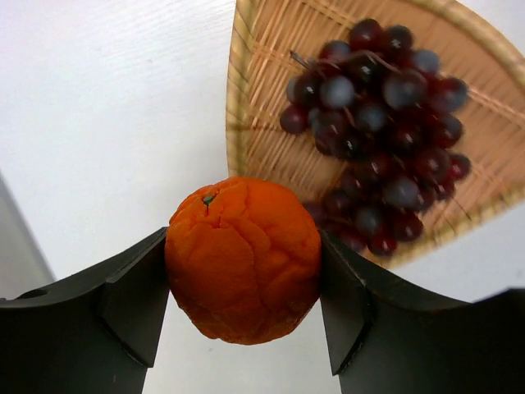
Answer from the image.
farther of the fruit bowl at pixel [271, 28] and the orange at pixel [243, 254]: the fruit bowl
